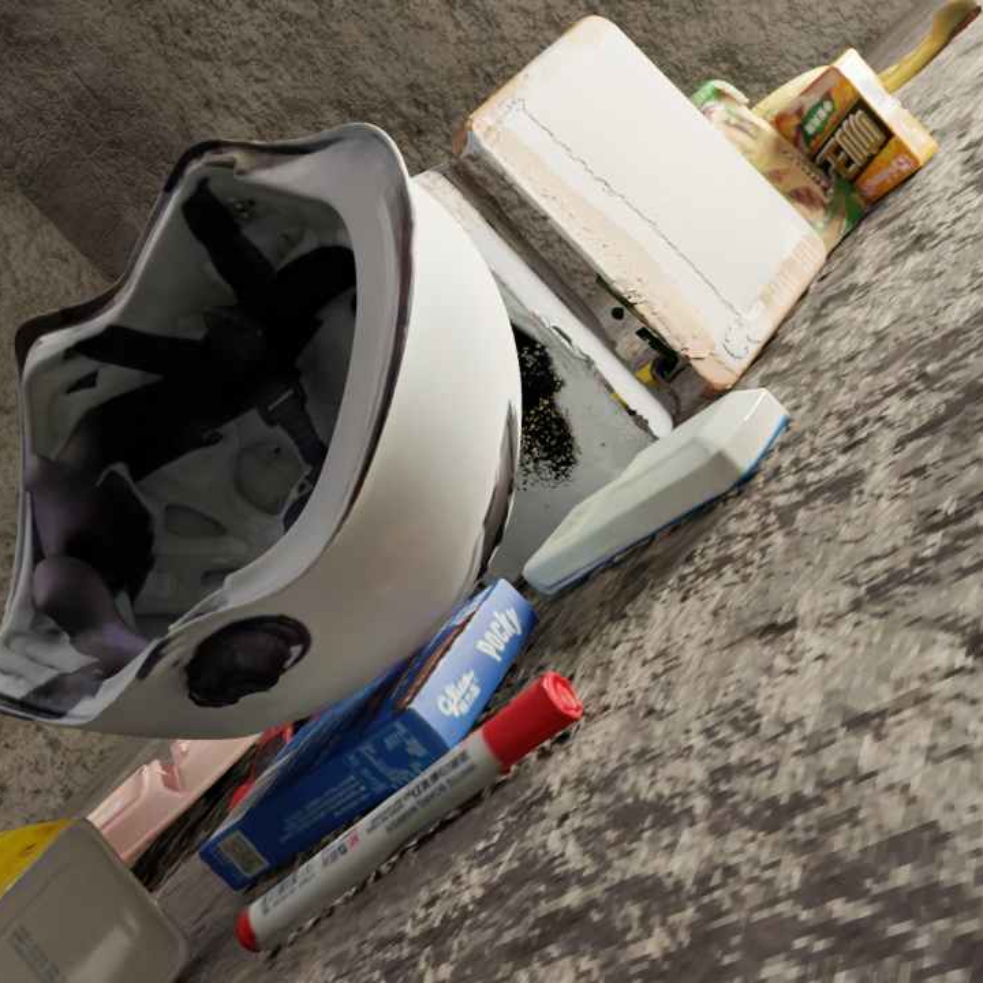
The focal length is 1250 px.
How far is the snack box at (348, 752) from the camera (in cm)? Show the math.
Edges: (206, 865), (535, 615)
Actual span ≈ 16.7 cm
Span in the image = √((535 − 206)² + (865 − 615)²) = 413 px
Depth = focal length × actual span / span in the image = 1250 × 16.7 / 413 = 50.5 cm
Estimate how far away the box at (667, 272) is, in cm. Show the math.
Edges: (502, 543), (826, 259)
Actual span ≈ 20.9 cm
Span in the image = √((826 − 502)² + (543 − 259)²) = 431 px
Depth = focal length × actual span / span in the image = 1250 × 20.9 / 431 = 60.6 cm
